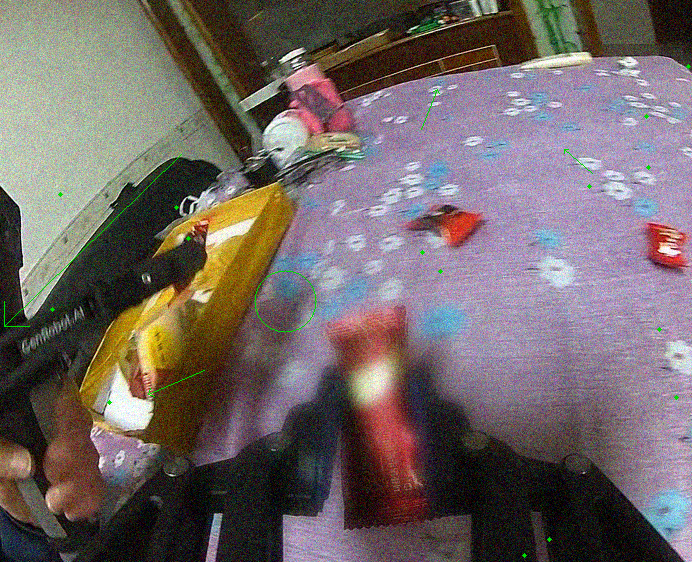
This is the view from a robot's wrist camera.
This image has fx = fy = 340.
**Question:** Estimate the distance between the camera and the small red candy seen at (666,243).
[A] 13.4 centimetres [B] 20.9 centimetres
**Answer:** [A]

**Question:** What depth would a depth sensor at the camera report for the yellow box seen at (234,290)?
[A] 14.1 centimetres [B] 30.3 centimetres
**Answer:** [B]

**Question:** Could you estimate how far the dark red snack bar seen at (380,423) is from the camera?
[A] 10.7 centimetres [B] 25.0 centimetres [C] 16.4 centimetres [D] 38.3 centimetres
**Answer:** [A]

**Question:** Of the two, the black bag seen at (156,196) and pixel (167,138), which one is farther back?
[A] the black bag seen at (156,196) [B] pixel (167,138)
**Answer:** [B]

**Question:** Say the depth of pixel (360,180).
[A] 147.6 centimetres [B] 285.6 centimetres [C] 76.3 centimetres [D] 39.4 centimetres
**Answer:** [D]

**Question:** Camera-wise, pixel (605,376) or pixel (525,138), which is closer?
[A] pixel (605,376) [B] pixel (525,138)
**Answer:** [A]

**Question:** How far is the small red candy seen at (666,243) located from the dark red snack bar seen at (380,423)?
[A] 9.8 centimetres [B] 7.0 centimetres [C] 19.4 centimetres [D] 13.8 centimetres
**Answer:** [C]

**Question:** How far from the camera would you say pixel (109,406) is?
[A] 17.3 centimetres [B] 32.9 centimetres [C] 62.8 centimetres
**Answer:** [B]

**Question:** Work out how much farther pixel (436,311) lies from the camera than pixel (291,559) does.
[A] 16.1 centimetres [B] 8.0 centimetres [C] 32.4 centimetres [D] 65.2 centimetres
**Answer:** [B]

